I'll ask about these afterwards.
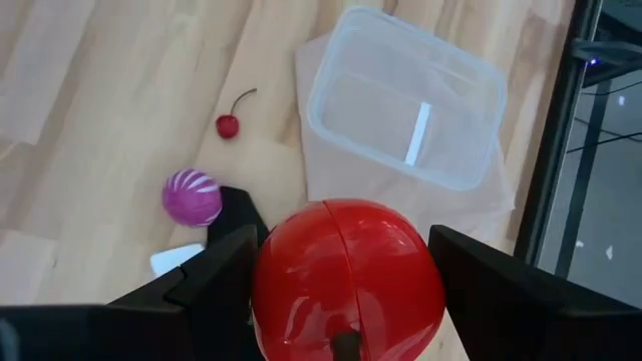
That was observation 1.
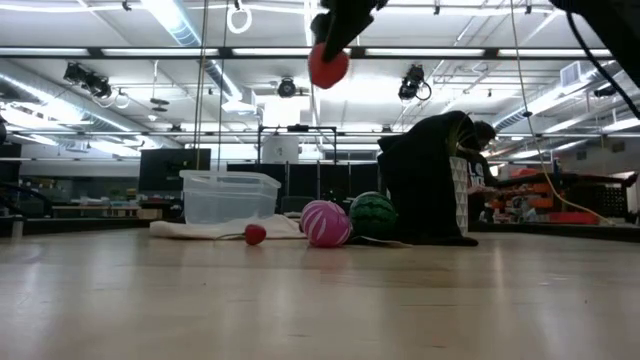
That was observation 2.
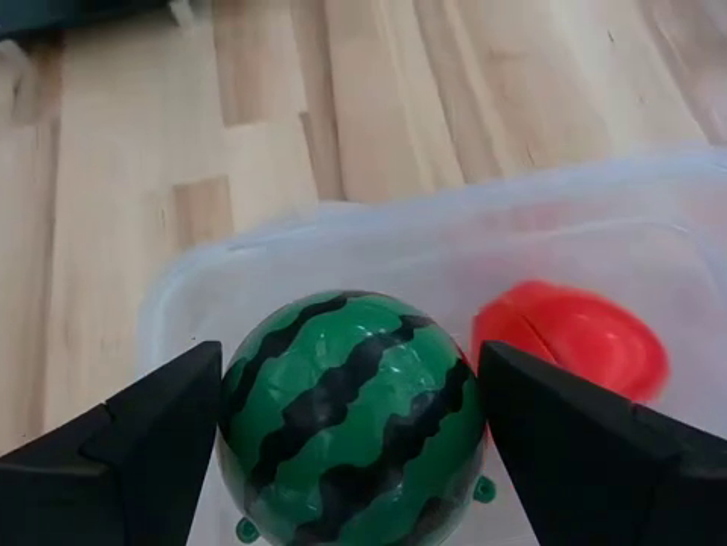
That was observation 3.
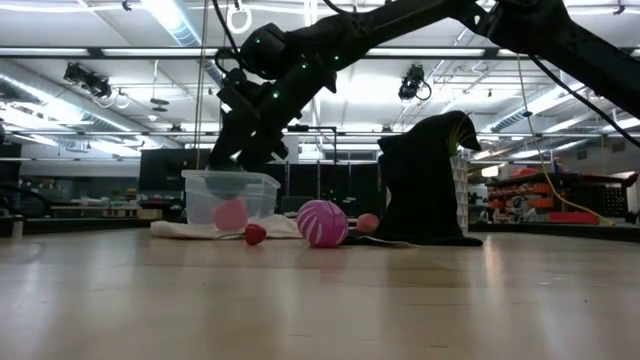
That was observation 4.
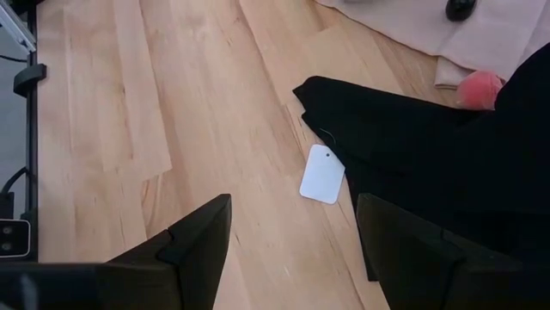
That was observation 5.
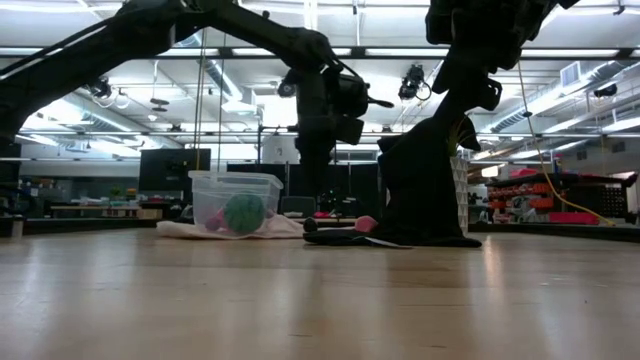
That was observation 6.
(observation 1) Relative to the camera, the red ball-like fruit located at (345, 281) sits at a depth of 81 mm.
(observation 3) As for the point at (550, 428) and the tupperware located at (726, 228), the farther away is the tupperware located at (726, 228).
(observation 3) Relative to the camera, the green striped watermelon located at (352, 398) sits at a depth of 88 mm.
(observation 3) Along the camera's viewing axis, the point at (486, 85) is 258 mm out.
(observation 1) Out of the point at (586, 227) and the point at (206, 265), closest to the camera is the point at (206, 265).
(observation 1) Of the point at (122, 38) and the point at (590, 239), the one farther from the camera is the point at (590, 239).
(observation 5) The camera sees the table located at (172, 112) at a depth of 339 mm.
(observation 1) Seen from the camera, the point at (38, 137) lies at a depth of 303 mm.
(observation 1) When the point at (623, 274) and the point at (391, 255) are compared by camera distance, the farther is the point at (623, 274).
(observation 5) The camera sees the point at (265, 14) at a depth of 341 mm.
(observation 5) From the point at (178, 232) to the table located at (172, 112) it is 293 mm.
